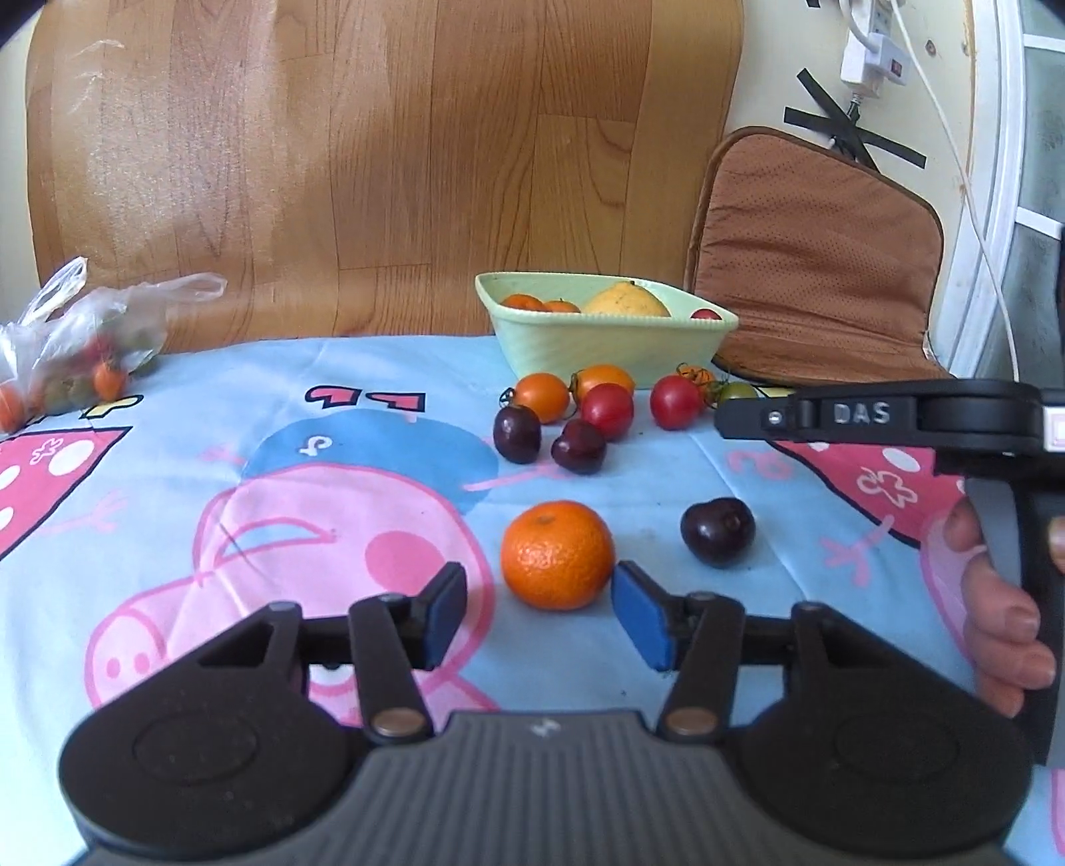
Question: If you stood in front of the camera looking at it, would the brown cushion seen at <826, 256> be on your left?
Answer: Yes

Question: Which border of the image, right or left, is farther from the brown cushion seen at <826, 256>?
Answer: Left

